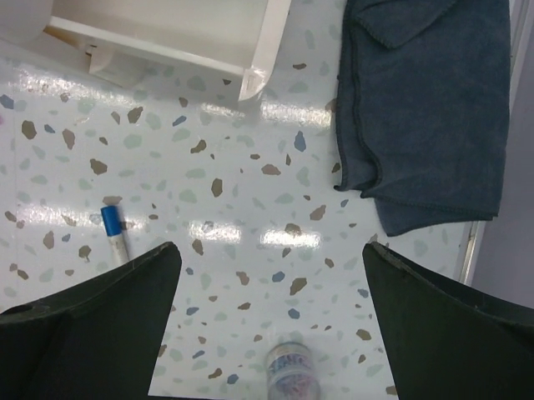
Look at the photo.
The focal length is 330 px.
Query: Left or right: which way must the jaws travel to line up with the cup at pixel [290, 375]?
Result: right
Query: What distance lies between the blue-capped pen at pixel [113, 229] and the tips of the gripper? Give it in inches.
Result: 10.3in
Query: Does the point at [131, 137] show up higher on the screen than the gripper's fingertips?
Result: yes
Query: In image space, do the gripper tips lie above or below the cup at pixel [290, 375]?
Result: above
